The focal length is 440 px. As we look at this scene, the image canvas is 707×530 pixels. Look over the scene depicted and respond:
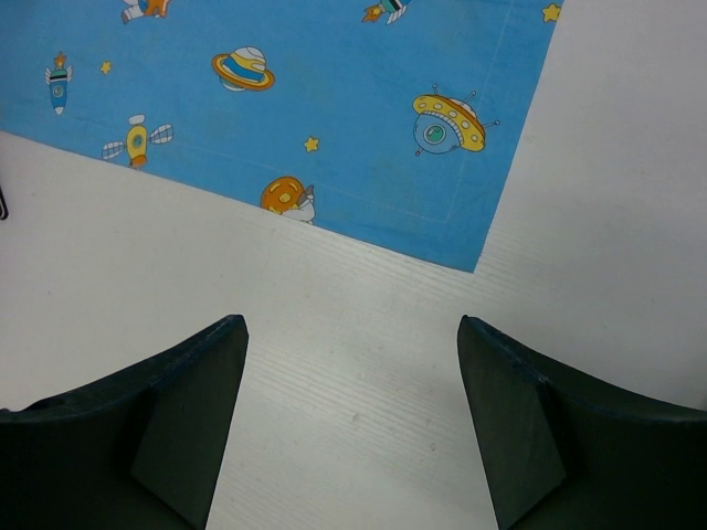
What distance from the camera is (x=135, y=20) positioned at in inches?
14.66

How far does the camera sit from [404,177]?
296 millimetres

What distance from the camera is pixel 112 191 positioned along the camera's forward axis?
0.365 meters

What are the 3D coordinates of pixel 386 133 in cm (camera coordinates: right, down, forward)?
(2.5, -9.0, 30.2)

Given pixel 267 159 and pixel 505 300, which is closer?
pixel 505 300

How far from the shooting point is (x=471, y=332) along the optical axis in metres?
0.131

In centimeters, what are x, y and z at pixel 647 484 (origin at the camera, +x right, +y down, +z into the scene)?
(3.8, 2.8, 5.5)

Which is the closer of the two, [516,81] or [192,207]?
[516,81]

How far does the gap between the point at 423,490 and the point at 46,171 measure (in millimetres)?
408

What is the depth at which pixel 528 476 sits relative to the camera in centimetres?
8.7

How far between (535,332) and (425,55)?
19.8 cm

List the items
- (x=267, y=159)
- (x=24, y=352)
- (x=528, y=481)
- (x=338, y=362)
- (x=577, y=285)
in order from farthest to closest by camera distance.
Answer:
(x=24, y=352), (x=267, y=159), (x=338, y=362), (x=577, y=285), (x=528, y=481)

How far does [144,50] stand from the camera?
36.7 cm

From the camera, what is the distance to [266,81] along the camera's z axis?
0.331 metres

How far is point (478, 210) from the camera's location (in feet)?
0.920

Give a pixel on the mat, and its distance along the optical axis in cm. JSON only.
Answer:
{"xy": [333, 110], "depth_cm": 31.4}

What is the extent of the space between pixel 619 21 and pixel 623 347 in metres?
0.200

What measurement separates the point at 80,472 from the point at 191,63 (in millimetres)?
360
